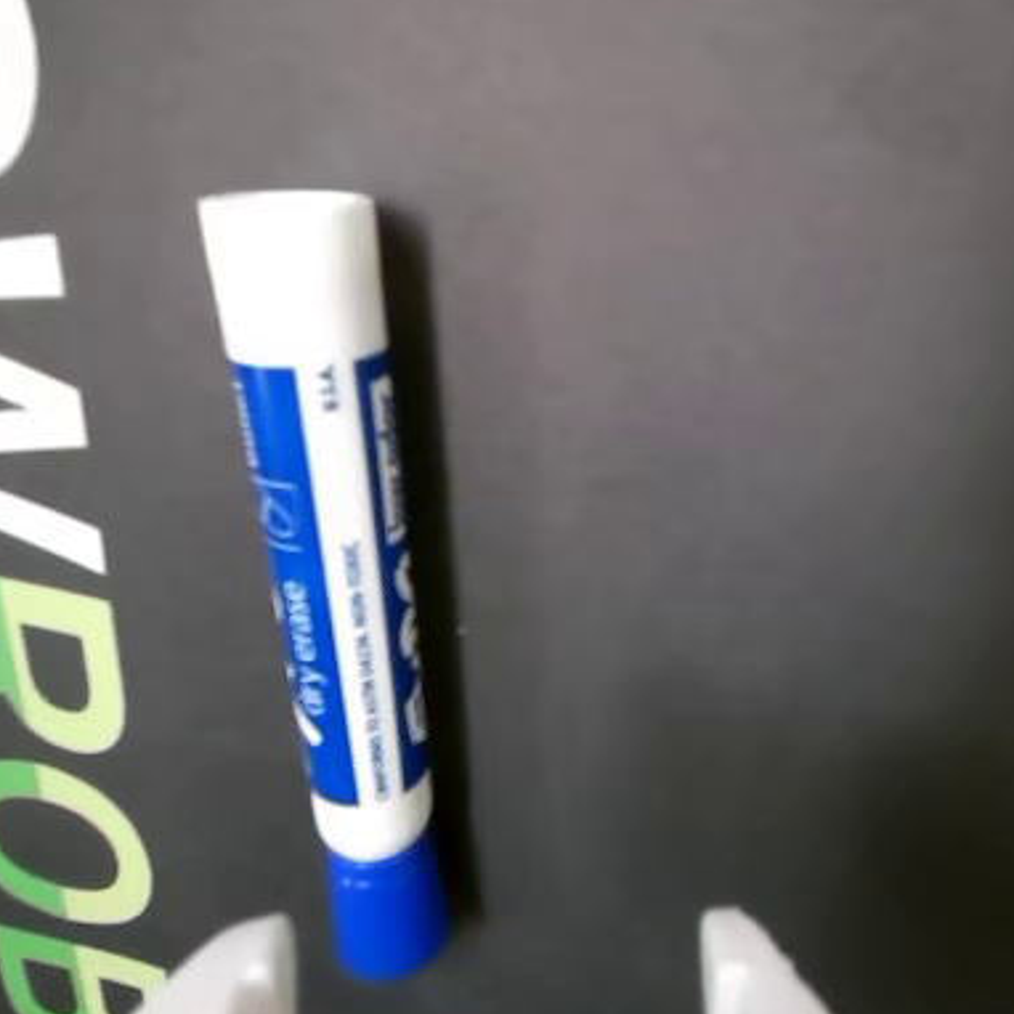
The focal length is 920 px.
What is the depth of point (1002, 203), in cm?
11.9
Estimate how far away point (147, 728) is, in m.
0.191
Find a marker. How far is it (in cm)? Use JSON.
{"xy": [293, 253], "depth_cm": 11.6}
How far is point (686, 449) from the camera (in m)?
0.140
